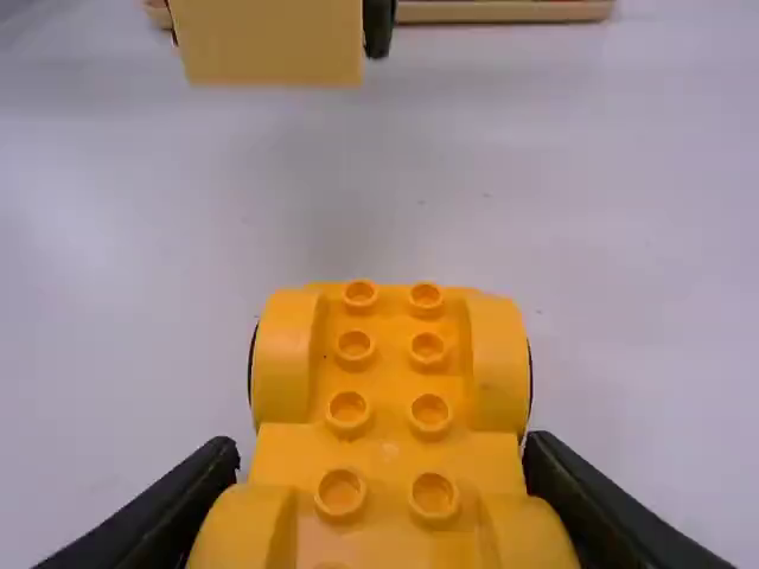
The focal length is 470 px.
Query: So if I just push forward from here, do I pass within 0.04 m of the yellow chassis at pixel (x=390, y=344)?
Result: Yes
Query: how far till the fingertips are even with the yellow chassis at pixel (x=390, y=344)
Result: 0.017 m
